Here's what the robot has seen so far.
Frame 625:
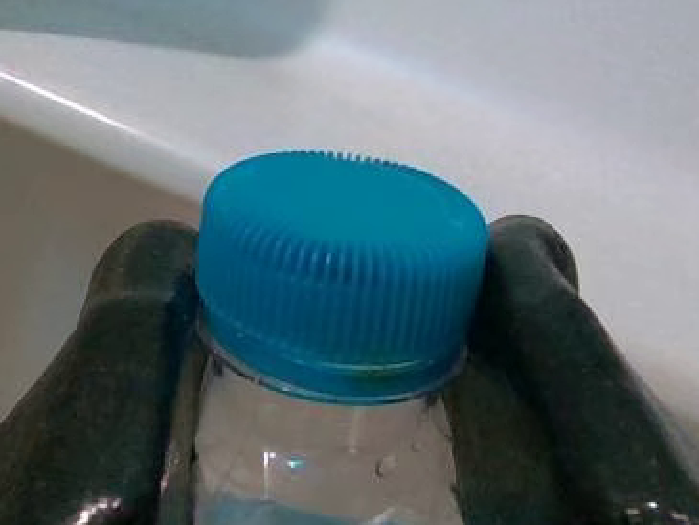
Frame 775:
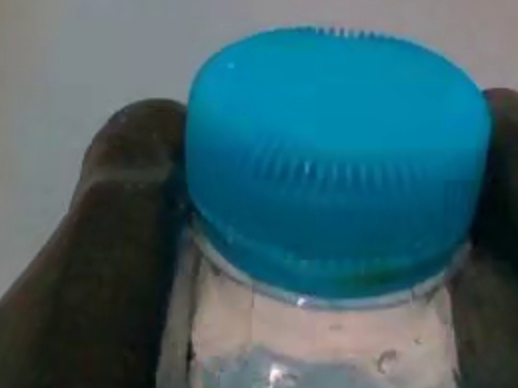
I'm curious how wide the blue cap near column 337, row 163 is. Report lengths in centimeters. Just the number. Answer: 2.8
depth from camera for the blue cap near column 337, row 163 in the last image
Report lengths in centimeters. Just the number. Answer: 7.0
